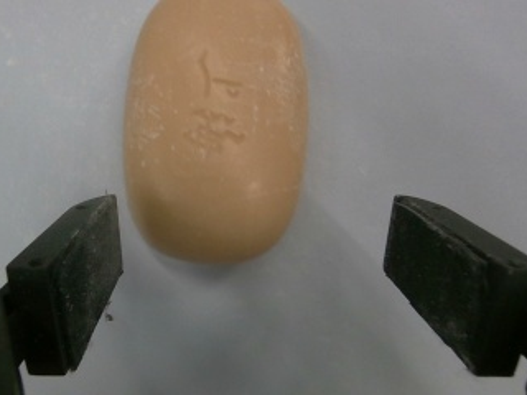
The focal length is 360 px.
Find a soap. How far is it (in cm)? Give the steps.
Location: (216, 111)
Endpoints: (124, 131), (307, 131)
Size in pixels = 307 - 124 = 183 px
Real size ≈ 5.5 cm
Depth = focal length * real size / size in pixels = 360 * 5.5 / 183 = 10.8 cm
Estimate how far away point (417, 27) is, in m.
0.131
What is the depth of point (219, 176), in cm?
10.0
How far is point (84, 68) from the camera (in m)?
0.130
